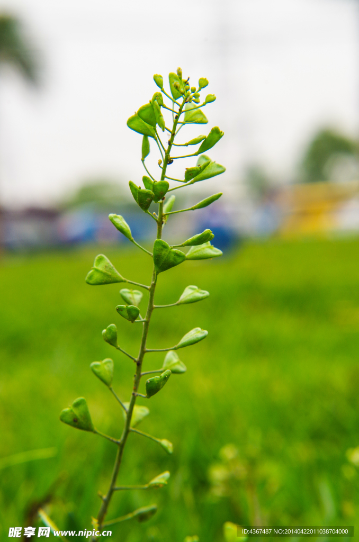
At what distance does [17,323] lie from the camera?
7.68 feet

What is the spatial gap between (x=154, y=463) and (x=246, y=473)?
12.9 inches

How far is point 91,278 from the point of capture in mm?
405

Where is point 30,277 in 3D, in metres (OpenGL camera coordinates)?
(-1.52, -0.07, -4.46)

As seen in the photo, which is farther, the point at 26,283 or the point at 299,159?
the point at 299,159

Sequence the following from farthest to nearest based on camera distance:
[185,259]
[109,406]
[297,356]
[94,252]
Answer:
[94,252], [297,356], [109,406], [185,259]

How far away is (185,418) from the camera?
3.94 feet

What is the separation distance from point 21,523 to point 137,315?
0.48 meters

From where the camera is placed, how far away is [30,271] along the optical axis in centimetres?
527

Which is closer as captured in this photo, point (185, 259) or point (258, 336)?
point (185, 259)

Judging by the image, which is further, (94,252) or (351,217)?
(351,217)

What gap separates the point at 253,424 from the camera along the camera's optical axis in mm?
1168

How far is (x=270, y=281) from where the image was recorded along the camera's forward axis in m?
3.07

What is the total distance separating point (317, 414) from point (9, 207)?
72.4 ft

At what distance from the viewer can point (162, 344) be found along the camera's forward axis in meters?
2.08

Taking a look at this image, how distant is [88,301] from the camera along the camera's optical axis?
9.31ft

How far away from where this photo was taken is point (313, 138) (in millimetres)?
41281

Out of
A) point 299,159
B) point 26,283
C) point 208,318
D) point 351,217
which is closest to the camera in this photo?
point 208,318

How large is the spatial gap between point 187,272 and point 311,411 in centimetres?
281

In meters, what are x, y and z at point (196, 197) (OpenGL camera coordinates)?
(0.52, 2.24, -13.27)

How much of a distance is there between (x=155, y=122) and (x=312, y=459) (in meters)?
0.90

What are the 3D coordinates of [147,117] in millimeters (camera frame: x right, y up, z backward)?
(-27, 130, -371)

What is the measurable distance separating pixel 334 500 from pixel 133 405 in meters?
0.58
